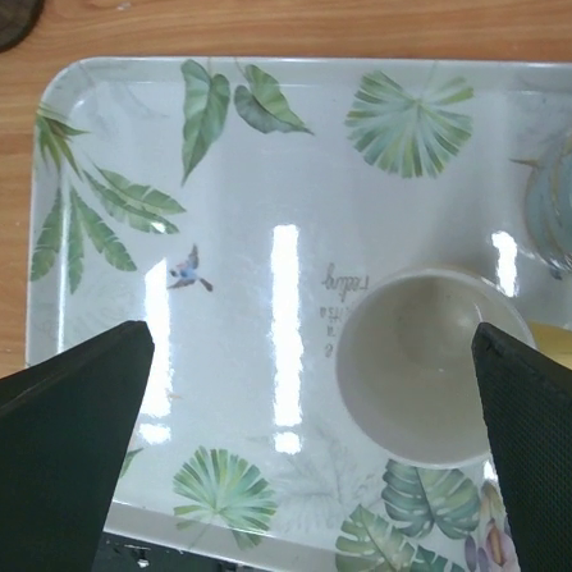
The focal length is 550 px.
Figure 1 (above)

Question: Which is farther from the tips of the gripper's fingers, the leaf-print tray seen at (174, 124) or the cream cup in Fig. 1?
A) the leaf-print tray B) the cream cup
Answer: A)

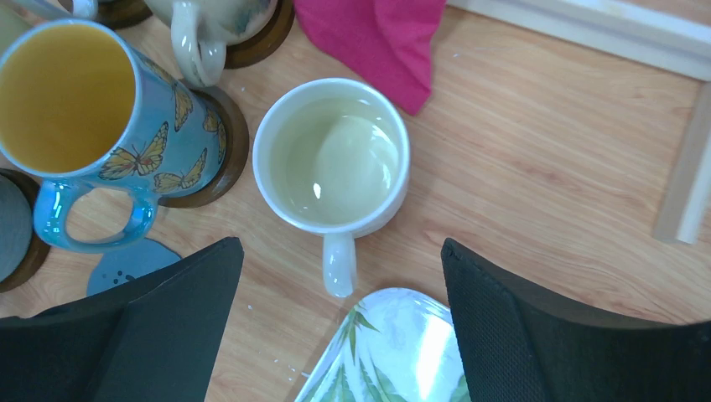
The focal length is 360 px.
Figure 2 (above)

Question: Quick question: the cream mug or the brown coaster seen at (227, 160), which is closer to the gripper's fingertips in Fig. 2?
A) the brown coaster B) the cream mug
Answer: B)

